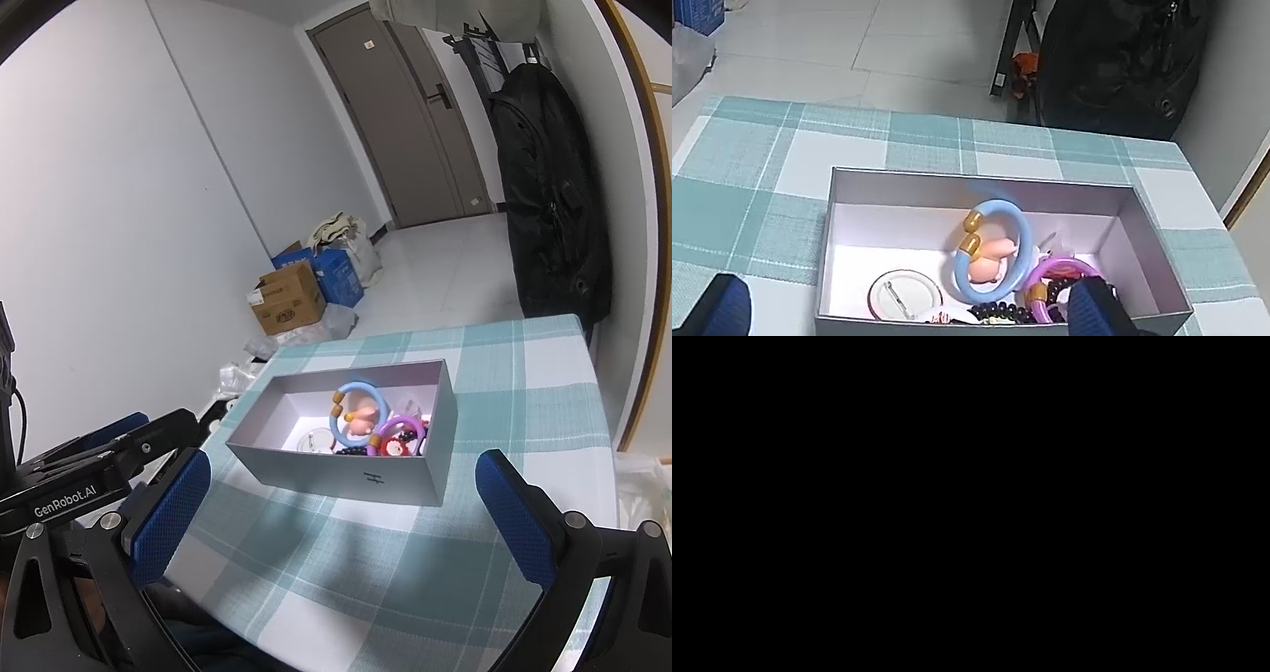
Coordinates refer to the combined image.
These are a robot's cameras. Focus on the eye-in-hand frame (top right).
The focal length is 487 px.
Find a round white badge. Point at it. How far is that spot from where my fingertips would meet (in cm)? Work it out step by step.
Where the fingertips would meet: at (905, 286), depth ≈ 13.1 cm
Round white badge: at (904, 295), depth ≈ 27.0 cm
Forward = object depth − fingertip depth = 27.0 − 13.1 = 13.9 cm
Right of the fingertips ≈ 0.0 cm
Down from the fingertips ≈ 4.3 cm
Total distance = √(forward² + right² + down²) = √(13.9² + 0.0² + 4.3²) = 14.5 cm
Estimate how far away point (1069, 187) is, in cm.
27.4
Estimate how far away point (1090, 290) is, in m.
0.103
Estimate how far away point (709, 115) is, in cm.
38.0
